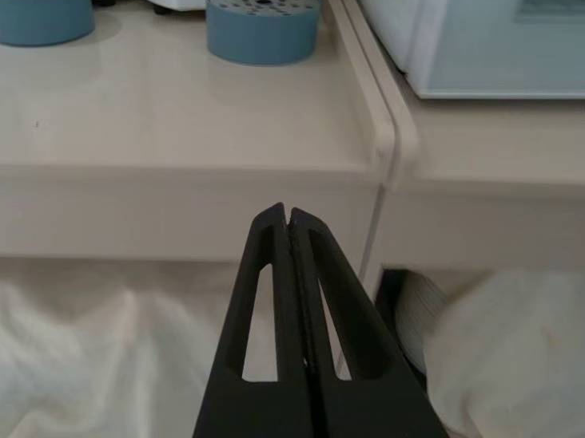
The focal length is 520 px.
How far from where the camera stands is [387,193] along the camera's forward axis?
412mm

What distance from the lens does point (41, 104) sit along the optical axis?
17.45 inches

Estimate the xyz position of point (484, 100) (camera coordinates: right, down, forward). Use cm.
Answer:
(17.5, -10.9, 50.4)

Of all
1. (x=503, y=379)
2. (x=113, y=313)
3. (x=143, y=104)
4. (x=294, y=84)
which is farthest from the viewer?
(x=503, y=379)

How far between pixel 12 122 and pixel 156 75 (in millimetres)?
143

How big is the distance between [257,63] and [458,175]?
236mm

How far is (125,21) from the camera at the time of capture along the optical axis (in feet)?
1.99

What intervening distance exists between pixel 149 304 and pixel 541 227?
17.35 inches

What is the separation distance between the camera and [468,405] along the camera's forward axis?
754 mm

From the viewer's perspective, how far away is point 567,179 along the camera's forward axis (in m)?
0.41

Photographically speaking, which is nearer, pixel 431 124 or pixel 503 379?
pixel 431 124

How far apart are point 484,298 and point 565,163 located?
263 millimetres

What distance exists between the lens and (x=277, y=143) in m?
0.42

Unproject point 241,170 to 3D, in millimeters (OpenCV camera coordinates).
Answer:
(-38, -36, 389)

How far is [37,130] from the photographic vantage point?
1.344 ft

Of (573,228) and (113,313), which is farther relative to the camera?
(113,313)

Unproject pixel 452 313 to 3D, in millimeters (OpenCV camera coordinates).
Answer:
(201, 120, 678)

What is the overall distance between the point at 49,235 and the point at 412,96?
0.35 meters

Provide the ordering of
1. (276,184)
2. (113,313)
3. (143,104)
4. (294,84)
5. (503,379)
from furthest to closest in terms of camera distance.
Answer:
1. (503,379)
2. (113,313)
3. (294,84)
4. (143,104)
5. (276,184)

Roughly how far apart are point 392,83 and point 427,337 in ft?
1.28

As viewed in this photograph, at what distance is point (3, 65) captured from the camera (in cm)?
50.0

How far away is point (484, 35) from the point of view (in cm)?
44.6

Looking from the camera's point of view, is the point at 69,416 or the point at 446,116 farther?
the point at 69,416
